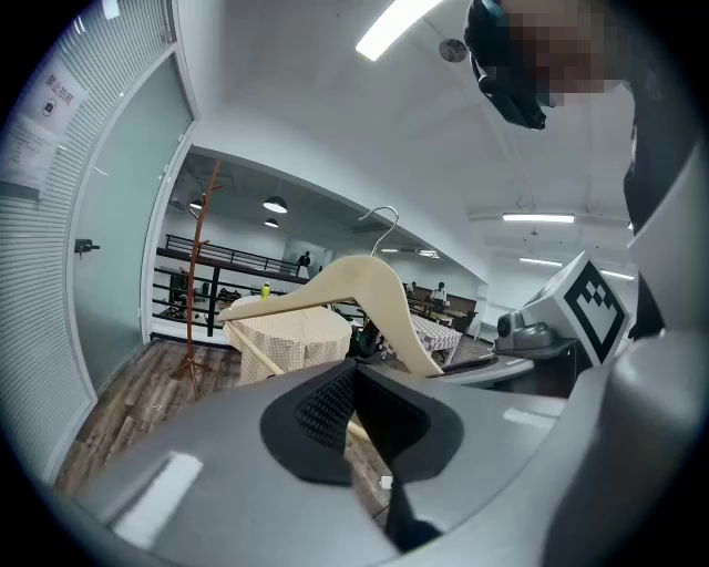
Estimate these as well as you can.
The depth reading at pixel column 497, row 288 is 5.2 meters.
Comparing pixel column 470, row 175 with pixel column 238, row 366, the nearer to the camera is pixel column 238, row 366.
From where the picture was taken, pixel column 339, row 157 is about 2.1 meters away.
